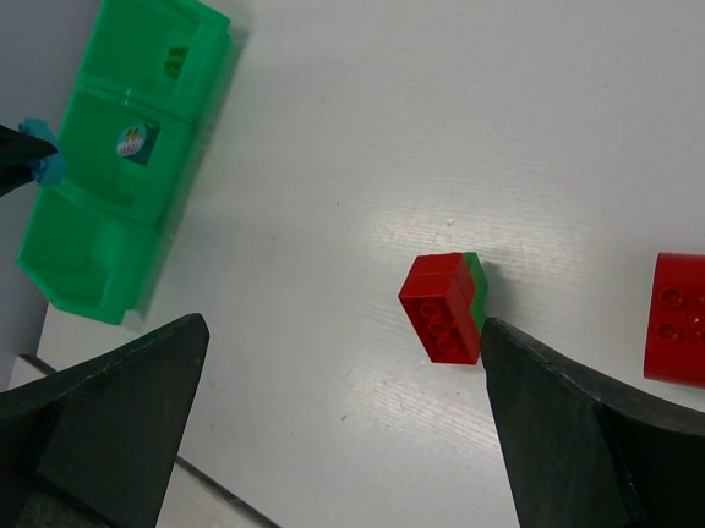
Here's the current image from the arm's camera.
Input: does point [561, 132] sit further than 5 inches away from the lens
Output: yep
Input: Depth estimate for the red brick near [441, 304], please.
Output: 11.2 inches
Input: Taking 3 inches as the threshold, is point [519, 474] beyond it from the camera?
Output: yep
Input: Checking: how far is point [54, 312] from my camera right now?
Output: 27.5 inches
Input: Need the camera-distance difference: point [377, 234] minus point [506, 412].
Output: 10.6 inches
Input: Which of point [599, 278] and point [340, 438] is at the greater distance from the camera?
Output: point [340, 438]
